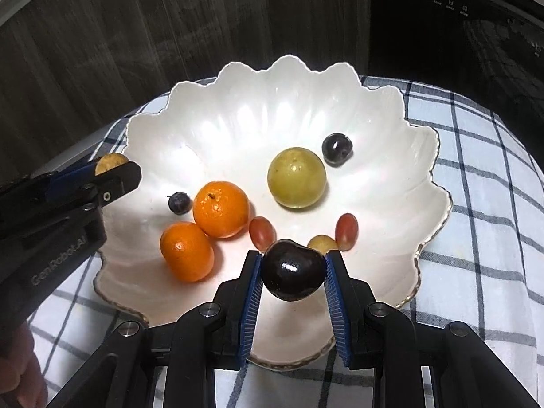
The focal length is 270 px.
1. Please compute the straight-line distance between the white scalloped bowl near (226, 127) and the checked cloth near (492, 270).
30 cm
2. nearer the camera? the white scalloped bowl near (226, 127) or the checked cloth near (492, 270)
the checked cloth
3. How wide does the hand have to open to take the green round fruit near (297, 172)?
5 cm
